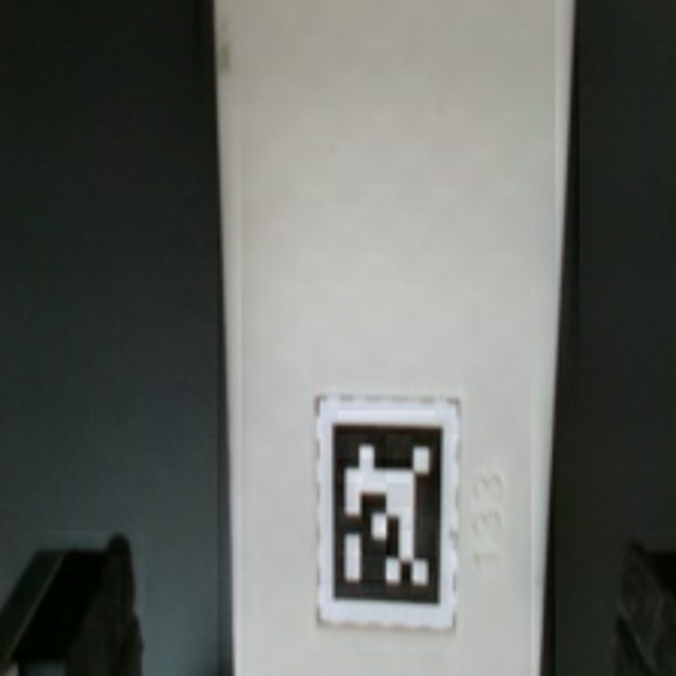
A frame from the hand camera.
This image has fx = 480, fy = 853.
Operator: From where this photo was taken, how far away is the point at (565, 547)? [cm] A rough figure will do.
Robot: 12
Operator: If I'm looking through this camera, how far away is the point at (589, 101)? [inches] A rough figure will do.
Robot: 4
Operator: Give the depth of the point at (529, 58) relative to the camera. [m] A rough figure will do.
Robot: 0.08
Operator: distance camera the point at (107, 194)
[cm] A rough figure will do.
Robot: 12
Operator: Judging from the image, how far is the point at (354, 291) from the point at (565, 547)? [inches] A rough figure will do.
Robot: 3
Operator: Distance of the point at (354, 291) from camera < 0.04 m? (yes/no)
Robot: No
